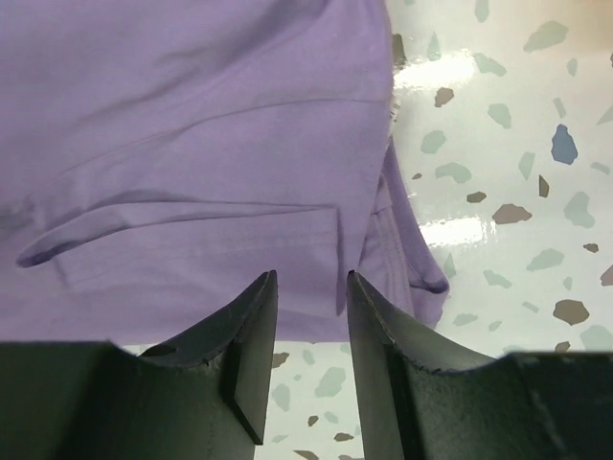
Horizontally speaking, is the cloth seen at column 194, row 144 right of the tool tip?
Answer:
no
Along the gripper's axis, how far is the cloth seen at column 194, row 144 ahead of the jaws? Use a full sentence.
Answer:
Moving straight along its axis, the tool tip reaches the level of the cloth seen at column 194, row 144 after 0.091 meters.
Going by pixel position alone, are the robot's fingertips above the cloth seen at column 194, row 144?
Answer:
No.
